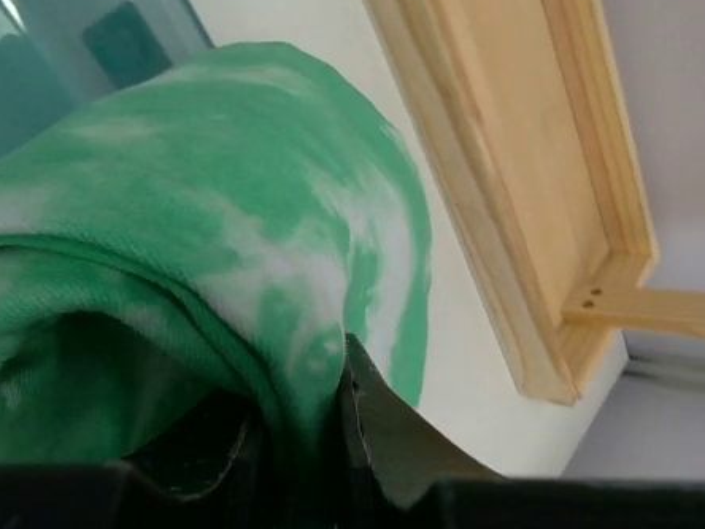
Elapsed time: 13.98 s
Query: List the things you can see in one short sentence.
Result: A green and white fabric item, dark gripper fingers, a light wooden frame-like object, a white surface and a bluish translucent item are in view.
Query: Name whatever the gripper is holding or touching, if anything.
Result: a green and white cloth
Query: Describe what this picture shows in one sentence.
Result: A dark gripper pinches a green and white tie-dye-style cloth above a white surface, with a light wooden piece with raised edges off to the right.
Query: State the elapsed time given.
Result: 13.98 s
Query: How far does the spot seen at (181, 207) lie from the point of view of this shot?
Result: about 4.1in
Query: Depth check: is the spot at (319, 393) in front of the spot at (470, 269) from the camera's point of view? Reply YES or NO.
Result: YES
